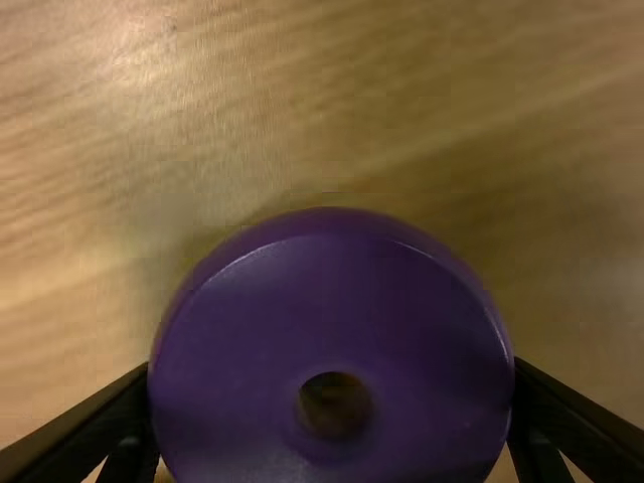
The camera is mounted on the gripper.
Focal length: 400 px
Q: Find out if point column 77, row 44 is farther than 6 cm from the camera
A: yes
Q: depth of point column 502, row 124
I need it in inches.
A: The camera is separated from point column 502, row 124 by 3.8 in.
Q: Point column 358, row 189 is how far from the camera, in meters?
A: The depth of point column 358, row 189 is 0.099 m.
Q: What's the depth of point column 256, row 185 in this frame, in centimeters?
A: In this image, the depth of point column 256, row 185 is roughly 9.7 cm.
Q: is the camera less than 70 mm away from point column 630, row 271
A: no
